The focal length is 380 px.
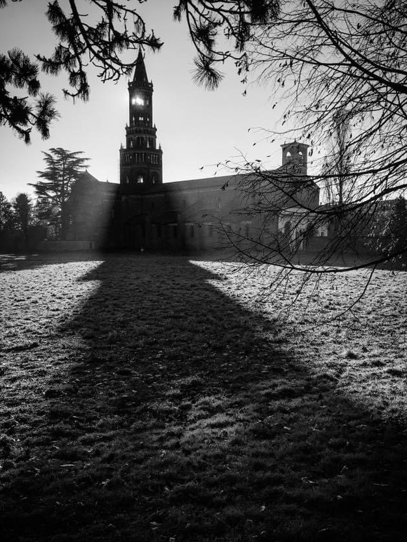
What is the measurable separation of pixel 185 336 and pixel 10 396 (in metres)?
4.62

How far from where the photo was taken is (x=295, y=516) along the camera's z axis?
12.4ft

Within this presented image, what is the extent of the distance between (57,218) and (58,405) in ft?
187

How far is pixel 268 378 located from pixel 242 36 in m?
5.93

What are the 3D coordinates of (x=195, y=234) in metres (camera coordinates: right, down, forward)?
(-0.89, -4.14, 42.85)

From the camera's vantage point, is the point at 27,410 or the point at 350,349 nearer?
the point at 27,410

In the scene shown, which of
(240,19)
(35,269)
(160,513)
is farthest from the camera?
(35,269)

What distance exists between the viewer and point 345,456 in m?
4.82

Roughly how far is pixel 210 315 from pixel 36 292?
8.16 meters

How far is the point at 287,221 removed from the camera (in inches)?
174

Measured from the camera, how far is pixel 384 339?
9871mm

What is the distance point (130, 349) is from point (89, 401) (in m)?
2.70

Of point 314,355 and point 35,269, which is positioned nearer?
point 314,355

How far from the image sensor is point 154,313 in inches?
485

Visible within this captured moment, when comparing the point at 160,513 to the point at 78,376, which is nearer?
the point at 160,513

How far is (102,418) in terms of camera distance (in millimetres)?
5985

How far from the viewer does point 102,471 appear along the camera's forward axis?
4.60 metres

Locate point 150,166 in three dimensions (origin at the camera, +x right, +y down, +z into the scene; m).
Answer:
(-10.74, -20.91, 76.15)

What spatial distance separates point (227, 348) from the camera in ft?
30.7

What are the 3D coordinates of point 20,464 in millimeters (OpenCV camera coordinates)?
(-2343, 2484, 4713)

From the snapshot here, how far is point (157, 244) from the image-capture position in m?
46.0

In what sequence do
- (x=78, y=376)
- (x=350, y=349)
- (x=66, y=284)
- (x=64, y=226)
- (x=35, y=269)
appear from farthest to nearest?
(x=64, y=226)
(x=35, y=269)
(x=66, y=284)
(x=350, y=349)
(x=78, y=376)

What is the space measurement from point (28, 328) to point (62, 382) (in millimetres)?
3981
